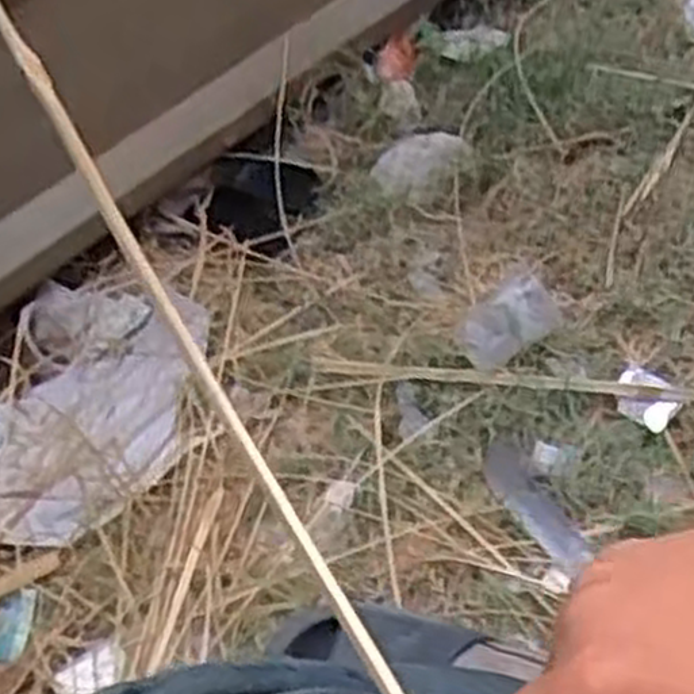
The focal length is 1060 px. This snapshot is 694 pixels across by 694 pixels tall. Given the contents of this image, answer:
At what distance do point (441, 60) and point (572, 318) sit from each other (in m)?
0.405

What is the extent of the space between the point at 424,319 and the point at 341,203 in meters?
0.196

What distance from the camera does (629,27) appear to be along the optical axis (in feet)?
4.066

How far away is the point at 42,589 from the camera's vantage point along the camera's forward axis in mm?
919

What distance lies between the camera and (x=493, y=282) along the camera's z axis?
104.8 cm

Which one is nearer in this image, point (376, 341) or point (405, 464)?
point (405, 464)

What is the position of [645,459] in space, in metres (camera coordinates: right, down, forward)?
(0.253, 0.095, 0.876)

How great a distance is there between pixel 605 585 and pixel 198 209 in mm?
892

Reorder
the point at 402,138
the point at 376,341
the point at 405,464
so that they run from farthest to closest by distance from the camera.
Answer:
the point at 402,138
the point at 376,341
the point at 405,464

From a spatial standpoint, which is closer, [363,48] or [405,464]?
[405,464]

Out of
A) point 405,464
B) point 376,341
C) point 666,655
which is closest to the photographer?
point 666,655

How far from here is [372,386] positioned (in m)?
0.981

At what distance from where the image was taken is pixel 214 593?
864mm

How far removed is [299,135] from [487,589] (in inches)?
22.58

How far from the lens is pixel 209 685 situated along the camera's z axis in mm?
386

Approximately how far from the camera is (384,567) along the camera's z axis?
87.3 centimetres

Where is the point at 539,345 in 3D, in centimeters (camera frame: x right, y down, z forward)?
(17.6, -0.1, 96.6)

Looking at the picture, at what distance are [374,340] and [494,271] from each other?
140mm

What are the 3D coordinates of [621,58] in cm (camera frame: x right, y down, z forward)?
(30.9, -32.3, 119.8)

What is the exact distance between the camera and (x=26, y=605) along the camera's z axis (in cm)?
93.5

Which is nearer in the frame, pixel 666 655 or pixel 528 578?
pixel 666 655

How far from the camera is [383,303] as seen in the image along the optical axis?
105.8 centimetres

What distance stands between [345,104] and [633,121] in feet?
1.043
